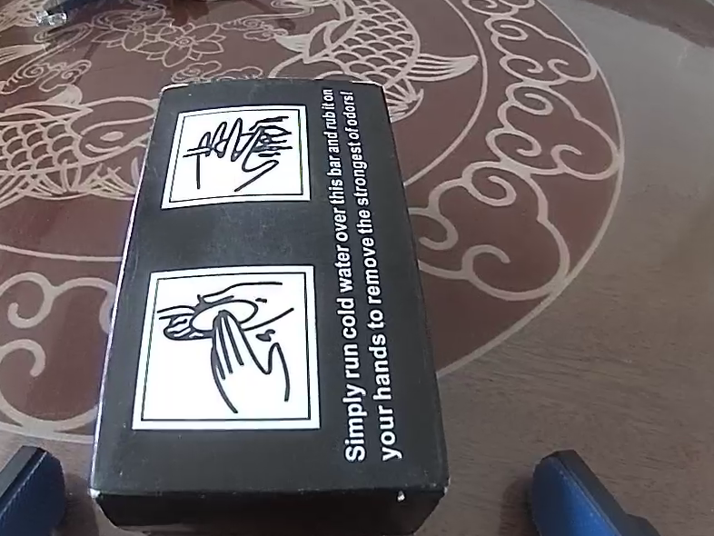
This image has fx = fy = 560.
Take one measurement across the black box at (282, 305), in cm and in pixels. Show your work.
Physical size ≈ 5.4 cm
Opposite edges: (117, 299), (423, 311)
Size in the image = sqrt((423 - 117)^2 + (311 - 299)^2) = 306 px
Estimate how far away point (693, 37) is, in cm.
22.5
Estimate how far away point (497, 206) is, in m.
0.152
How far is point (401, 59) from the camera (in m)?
0.193
